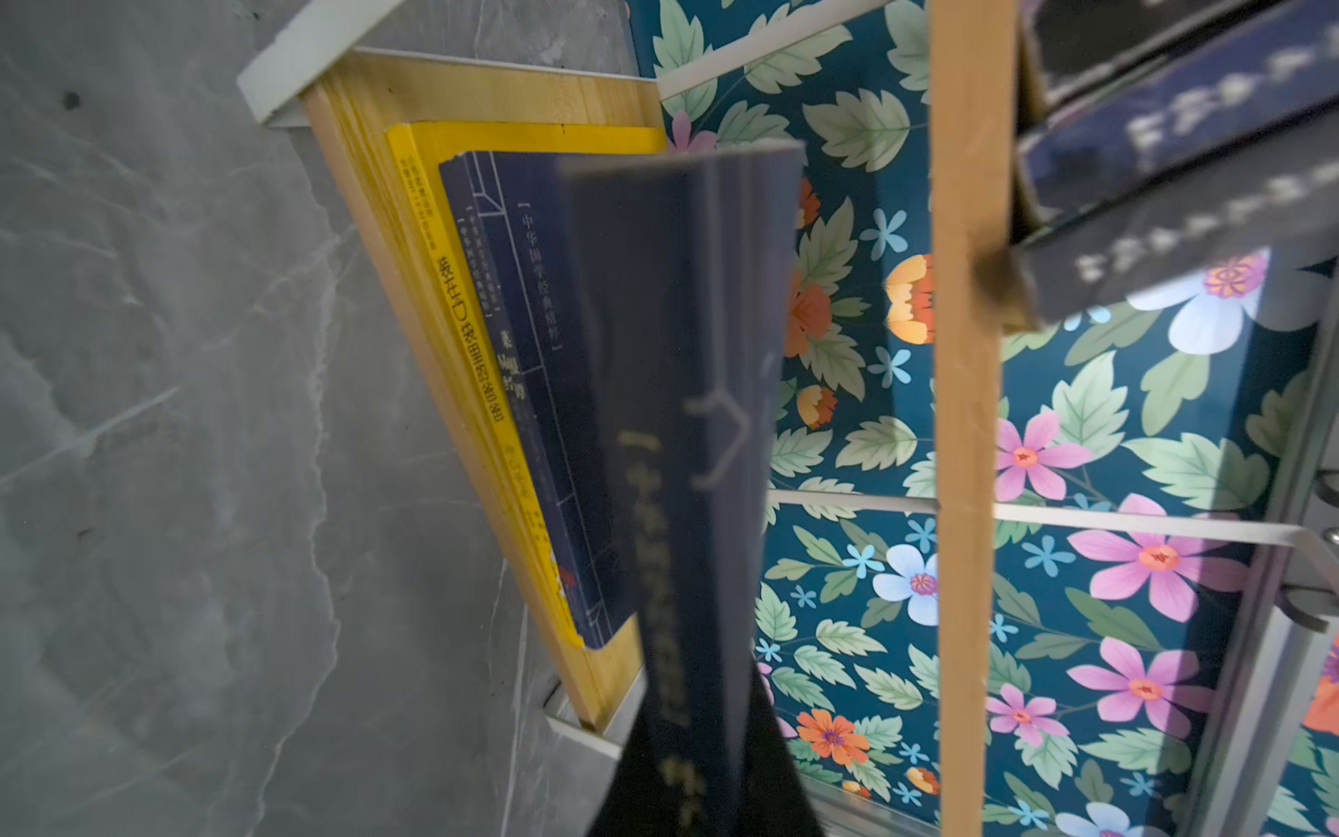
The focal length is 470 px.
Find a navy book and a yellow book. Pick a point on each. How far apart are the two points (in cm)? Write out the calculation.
Navy book: at (1174, 97), depth ≈ 6.4 cm
Yellow book: at (425, 144), depth ≈ 14.9 cm
Gap in the image plane ≈ 15.6 cm
Depth gap = 14.9 - 6.4 = 8.5 cm
Distance = sqrt(gap in the image plane^2 + depth gap^2) = sqrt(15.6^2 + 8.5^2) = 17.8 cm
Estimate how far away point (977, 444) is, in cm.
9.5
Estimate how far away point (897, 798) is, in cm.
56.6
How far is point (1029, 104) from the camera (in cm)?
7.3
